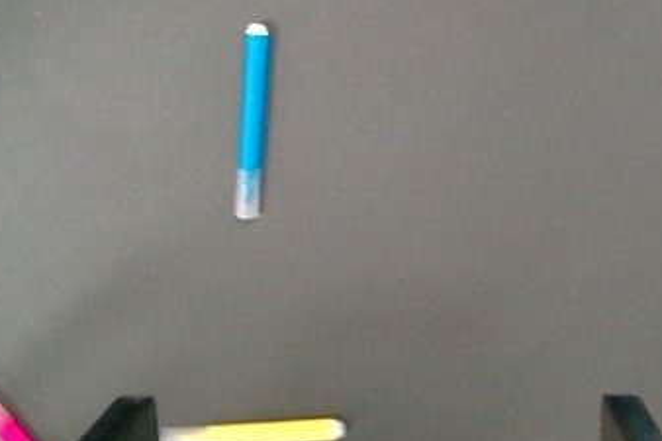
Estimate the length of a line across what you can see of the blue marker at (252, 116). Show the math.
True span ≈ 13.4 cm
Edge pixels: (246, 218), (258, 25)
Span in pixels = √((258 - 246)² + (218 - 25)²) = 193 px
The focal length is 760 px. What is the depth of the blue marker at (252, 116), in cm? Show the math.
Distance = focal length · true span / span in pixels = 760 · 13.4 / 193 = 52.8 cm
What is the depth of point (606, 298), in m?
0.549
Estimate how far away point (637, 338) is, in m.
0.556
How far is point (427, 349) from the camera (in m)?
0.556
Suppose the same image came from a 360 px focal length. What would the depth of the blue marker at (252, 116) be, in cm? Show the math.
Distance = focal length · true span / span in pixels = 360 · 13.4 / 193 = 25.0 cm
